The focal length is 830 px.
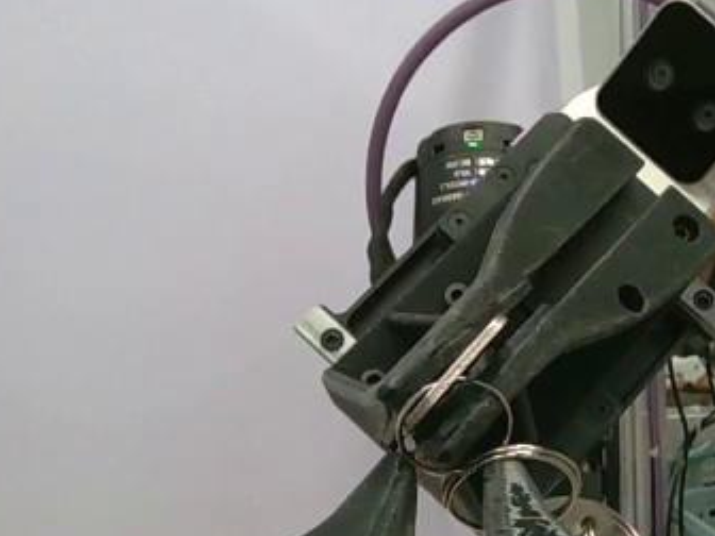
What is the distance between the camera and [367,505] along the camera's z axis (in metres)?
0.11

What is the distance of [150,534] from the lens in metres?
0.69

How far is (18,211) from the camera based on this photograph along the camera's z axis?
0.65 meters

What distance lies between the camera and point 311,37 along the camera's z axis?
711 mm

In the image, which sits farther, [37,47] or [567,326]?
[37,47]

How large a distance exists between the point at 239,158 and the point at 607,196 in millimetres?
526

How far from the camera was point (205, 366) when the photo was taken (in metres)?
0.69

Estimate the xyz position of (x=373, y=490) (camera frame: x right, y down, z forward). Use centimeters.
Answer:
(0.2, 3.3, 12.1)

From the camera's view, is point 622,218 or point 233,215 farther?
point 233,215

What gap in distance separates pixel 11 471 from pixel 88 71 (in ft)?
0.99

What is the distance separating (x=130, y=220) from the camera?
67.3cm

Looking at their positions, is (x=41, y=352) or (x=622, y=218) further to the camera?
(x=41, y=352)

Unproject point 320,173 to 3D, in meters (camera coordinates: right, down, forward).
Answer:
(-0.028, -0.079, 0.719)

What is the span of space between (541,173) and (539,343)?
0.187 ft

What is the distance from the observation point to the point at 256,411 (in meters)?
0.71

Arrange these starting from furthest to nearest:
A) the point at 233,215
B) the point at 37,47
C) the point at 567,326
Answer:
1. the point at 233,215
2. the point at 37,47
3. the point at 567,326

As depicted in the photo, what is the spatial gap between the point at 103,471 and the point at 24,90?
0.948 ft

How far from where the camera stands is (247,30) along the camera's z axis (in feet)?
2.28

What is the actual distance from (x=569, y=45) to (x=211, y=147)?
0.36 meters

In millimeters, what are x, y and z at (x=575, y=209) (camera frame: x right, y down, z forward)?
(52, -14, 192)

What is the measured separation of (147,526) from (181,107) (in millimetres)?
333

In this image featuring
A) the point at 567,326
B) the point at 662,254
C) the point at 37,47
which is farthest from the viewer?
the point at 37,47

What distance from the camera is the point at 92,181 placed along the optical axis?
663 mm
